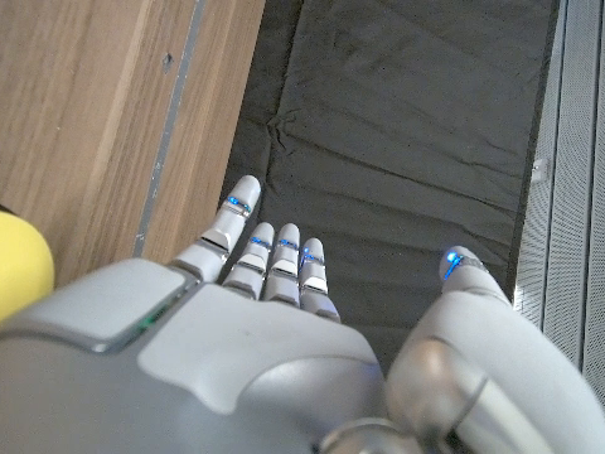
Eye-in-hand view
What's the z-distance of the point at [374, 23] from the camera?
726 mm.
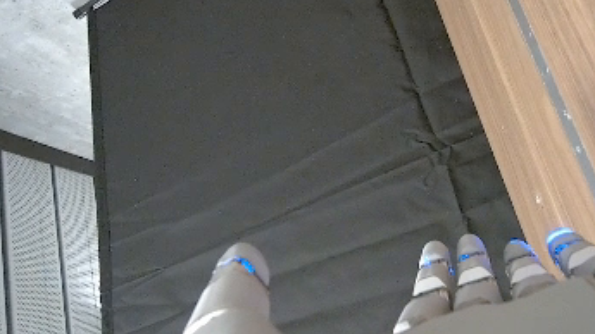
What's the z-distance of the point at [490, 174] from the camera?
575 mm.
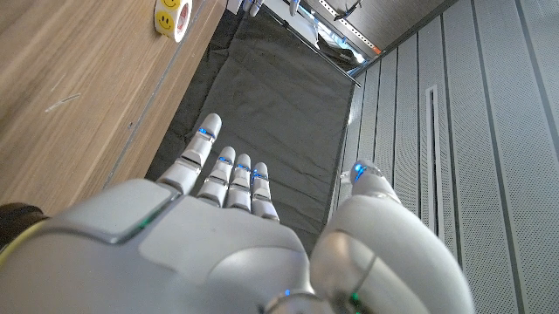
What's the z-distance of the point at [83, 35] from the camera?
167 mm.
